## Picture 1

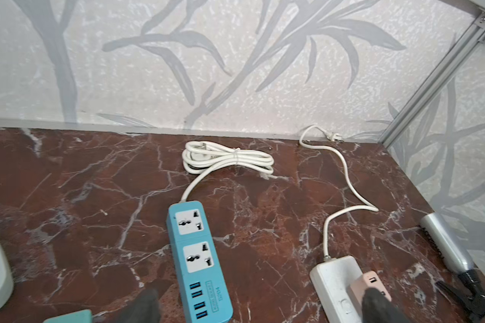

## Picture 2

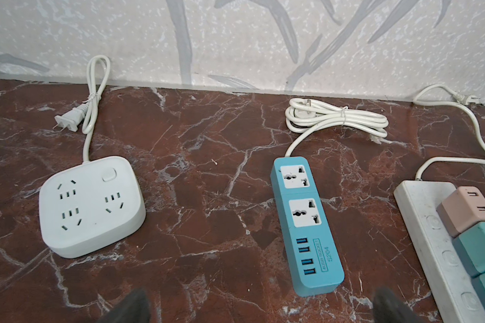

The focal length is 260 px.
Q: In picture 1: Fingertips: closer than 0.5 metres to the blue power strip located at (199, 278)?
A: Yes
